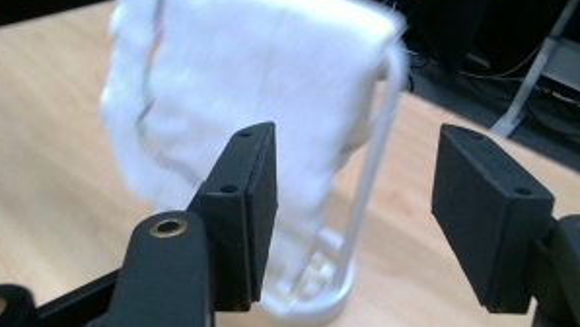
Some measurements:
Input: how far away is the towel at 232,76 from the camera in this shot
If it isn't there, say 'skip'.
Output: Maybe 19.7 centimeters.
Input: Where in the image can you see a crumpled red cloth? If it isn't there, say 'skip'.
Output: skip
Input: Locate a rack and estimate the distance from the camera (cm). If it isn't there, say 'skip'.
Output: 368,174, 20.2 centimeters
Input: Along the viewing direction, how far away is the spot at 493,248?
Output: That's 7.6 centimeters.
